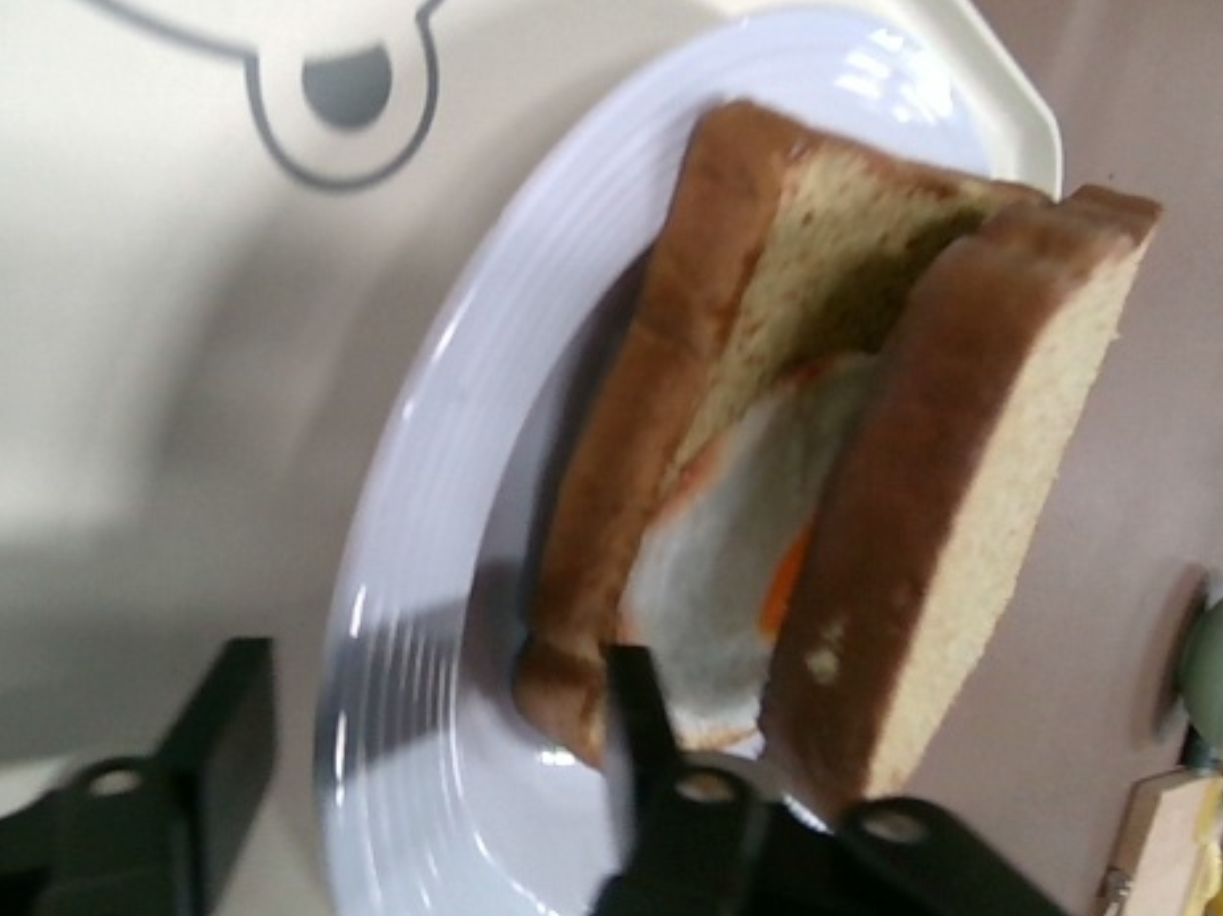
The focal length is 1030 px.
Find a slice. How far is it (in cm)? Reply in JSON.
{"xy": [946, 472], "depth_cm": 14.5}
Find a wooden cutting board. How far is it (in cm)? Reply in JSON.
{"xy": [1174, 816], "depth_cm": 75.8}
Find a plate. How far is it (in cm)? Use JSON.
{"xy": [469, 835], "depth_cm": 19.3}
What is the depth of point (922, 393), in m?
0.152
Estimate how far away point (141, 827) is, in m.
0.111
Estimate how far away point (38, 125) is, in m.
0.132
